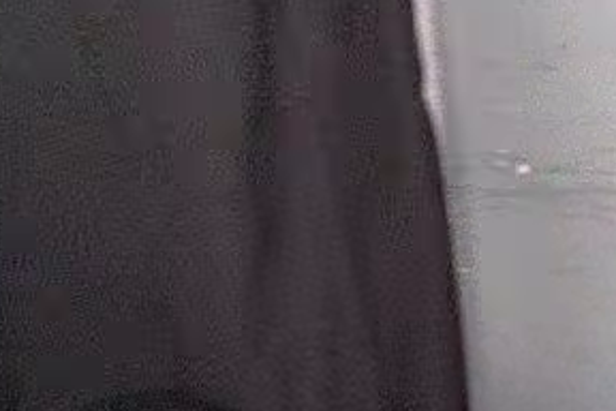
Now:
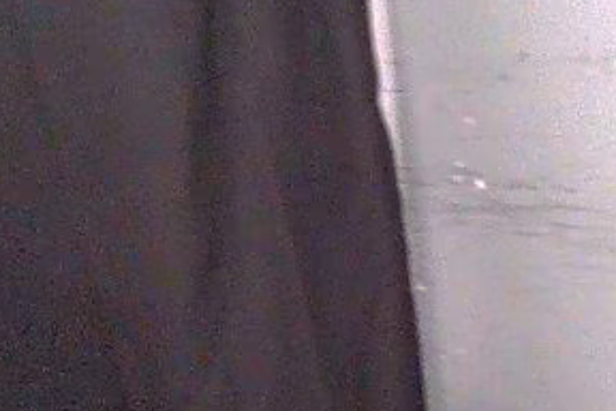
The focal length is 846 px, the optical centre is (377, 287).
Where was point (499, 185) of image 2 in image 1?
[539, 169]
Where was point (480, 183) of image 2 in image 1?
[521, 167]
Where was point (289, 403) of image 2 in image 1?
[338, 380]
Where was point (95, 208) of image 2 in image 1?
[157, 195]
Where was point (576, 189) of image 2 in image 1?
[615, 172]
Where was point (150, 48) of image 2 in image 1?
[209, 42]
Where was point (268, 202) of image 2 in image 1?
[318, 188]
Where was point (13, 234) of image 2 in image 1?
[83, 219]
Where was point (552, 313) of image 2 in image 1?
[592, 292]
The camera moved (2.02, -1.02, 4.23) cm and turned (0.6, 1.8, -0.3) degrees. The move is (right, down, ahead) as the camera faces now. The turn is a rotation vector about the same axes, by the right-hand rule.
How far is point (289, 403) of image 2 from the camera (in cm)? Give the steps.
Same point in image 1: (338, 380)
Lens distortion: small
Without the rotation = (338, 380) rotated by (-0.6, -1.8, 0.3) degrees = (311, 389)
Disparity in x = 311 − 289 = 22 px
Pixels from centre = 311 − 377 = -66 px
Depth = (focal length × move right − pixels from centre × move ahead) ÷ disparity = (846 × 2.02 − (-66) × 4.23) ÷ 22 = (1708.92 − (-279.18)) ÷ 22 = 1988.1 ÷ 22 = 90.4 cm
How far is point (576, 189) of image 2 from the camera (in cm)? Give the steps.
Same point in image 1: (615, 172)
Lens distortion: small
Without the rotation = (615, 172) rotated by (-0.6, -1.8, 0.3) degrees = (587, 183)
Disparity in x = 587 − 576 = 11 px
Pixels from centre = 587 − 377 = 210 px
Depth = (focal length × move right − pixels from centre × move ahead) ÷ disparity = (846 × 2.02 − 210 × 4.23) ÷ 11 = (1708.92 − 888.3) ÷ 11 = 820.62 ÷ 11 = 74.6 cm
